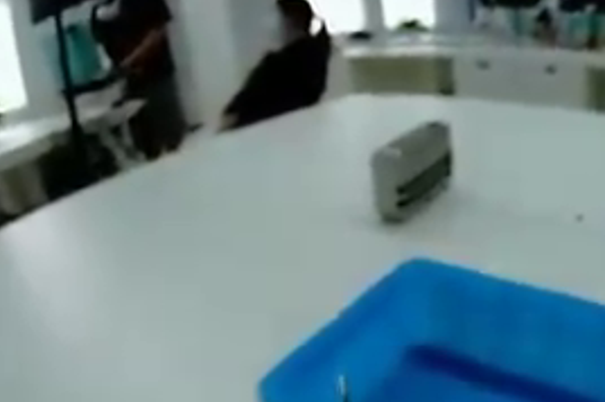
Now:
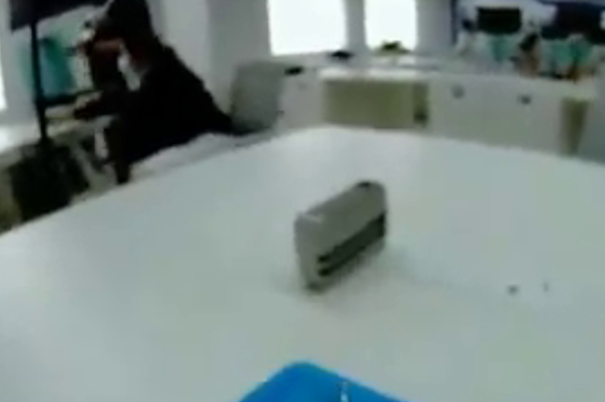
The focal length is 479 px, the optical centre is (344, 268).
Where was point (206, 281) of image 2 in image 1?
[279, 223]
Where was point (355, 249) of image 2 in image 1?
[427, 185]
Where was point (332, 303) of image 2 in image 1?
[413, 232]
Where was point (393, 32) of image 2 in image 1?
[411, 11]
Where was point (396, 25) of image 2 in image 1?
[413, 4]
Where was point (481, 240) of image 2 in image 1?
[539, 180]
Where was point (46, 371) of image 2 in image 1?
[123, 313]
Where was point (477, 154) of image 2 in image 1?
[517, 112]
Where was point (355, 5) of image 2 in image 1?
out of view
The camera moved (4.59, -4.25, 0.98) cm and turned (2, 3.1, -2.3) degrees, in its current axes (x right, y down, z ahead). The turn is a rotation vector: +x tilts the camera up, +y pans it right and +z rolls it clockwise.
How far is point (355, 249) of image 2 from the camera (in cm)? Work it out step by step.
In image 1: (427, 185)
Lens distortion: small
With the camera's turn undone = (427, 185) rotated by (-2, -3.1, 2.3) degrees = (403, 206)
Disparity in x = 403 - 355 = 48 px
Pixels from centre = 403 - 344 = 59 px
Depth = (focal length * move right - pixels from centre * move ahead) / disparity = (479 * 4.59 - 59 * 0.98) / 48 = (2198.61 - 57.82) / 48 = 2140.79 / 48 = 44.6 cm
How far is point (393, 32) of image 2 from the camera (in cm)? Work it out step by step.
In image 1: (411, 11)
Lens distortion: too large to triangulate
Estimated depth: about 534.4 cm
